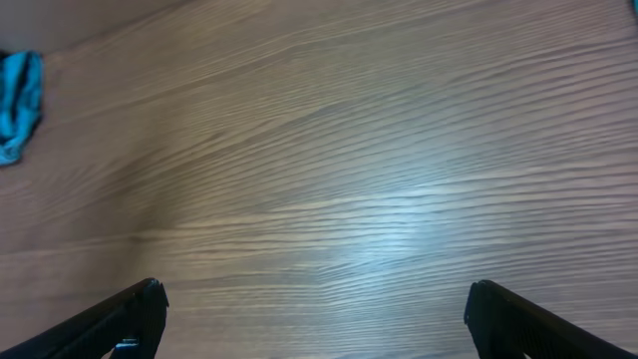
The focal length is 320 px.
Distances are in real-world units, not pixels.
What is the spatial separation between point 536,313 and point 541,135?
0.32 metres

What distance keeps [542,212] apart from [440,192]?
9.5cm

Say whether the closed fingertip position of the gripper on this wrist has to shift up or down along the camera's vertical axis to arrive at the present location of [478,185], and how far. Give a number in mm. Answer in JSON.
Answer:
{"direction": "up", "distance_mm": 27}

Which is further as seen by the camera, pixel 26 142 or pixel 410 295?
pixel 26 142

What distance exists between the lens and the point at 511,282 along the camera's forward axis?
0.996 ft

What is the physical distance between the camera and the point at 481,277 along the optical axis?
31.2 centimetres

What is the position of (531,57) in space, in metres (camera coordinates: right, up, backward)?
(0.235, 0.131, -0.348)

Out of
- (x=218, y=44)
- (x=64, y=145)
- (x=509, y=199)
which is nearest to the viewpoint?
(x=509, y=199)

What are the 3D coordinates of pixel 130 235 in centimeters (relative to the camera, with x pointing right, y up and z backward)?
(-26.2, -8.1, -45.2)

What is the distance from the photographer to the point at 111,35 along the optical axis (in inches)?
22.65

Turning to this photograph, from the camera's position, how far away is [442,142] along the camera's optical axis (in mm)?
355

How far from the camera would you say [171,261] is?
0.42 meters

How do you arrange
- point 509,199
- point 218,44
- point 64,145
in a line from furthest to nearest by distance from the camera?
point 64,145 → point 218,44 → point 509,199

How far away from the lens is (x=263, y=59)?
0.46 meters

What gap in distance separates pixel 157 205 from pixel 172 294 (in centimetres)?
12.4

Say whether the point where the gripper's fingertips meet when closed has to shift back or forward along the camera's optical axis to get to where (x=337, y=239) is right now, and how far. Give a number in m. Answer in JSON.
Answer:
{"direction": "forward", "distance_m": 0.269}

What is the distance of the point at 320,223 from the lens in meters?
0.37

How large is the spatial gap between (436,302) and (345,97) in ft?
0.83

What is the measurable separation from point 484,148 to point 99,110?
1.910ft

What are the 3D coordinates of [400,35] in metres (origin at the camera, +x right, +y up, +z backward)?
(0.105, 0.178, -0.402)

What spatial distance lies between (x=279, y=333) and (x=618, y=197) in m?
0.36

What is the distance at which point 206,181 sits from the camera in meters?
0.44

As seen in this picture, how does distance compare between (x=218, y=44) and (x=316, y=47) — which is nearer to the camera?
(x=316, y=47)

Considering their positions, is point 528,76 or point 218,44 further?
point 218,44

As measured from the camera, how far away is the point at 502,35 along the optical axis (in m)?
0.36

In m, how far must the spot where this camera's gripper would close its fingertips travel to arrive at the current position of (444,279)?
0.27

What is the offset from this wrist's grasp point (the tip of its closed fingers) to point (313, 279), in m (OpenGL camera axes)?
(-0.003, -0.079, -0.266)
